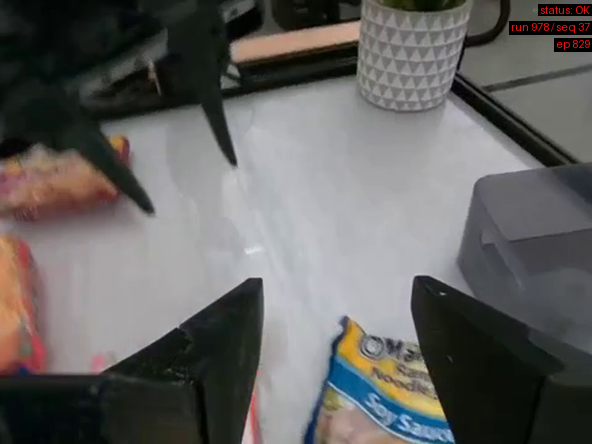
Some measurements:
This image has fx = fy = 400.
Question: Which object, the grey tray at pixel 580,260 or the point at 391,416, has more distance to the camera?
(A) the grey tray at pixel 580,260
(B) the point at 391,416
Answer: (A) the grey tray at pixel 580,260

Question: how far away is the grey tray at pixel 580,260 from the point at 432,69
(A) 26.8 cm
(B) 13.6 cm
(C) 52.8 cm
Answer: (A) 26.8 cm

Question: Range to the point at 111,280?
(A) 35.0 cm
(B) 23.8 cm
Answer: (A) 35.0 cm

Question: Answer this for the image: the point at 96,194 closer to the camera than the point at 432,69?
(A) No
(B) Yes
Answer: (B) Yes

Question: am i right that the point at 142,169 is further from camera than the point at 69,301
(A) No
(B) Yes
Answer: (B) Yes

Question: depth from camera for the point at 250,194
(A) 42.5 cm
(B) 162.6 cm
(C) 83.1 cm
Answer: (A) 42.5 cm

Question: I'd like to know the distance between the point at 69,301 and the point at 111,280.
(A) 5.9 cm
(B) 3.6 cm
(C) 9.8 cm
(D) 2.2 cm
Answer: (B) 3.6 cm

